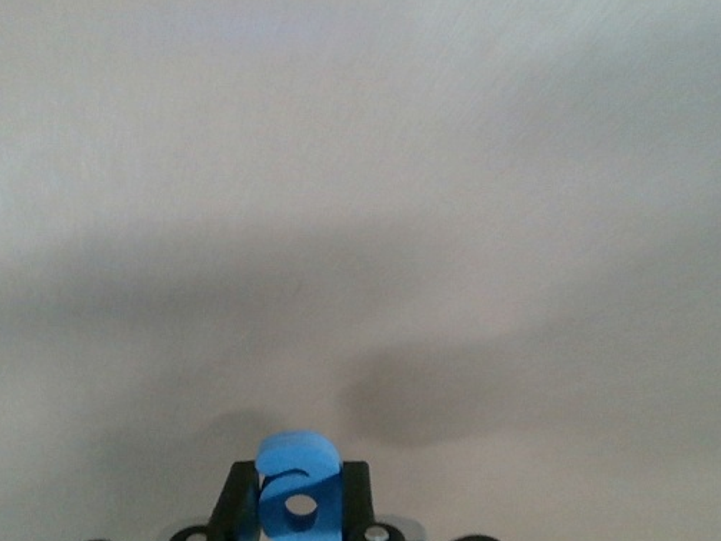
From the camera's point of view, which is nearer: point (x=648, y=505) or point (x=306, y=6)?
Going with point (x=306, y=6).
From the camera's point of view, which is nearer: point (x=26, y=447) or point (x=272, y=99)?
Going with point (x=272, y=99).
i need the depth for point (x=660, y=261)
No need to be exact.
Its depth is about 19 centimeters.
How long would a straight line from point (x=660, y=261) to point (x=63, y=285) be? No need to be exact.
About 20 centimeters, straight-line.
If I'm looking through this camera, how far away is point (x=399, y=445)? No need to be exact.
About 20 centimeters from the camera.
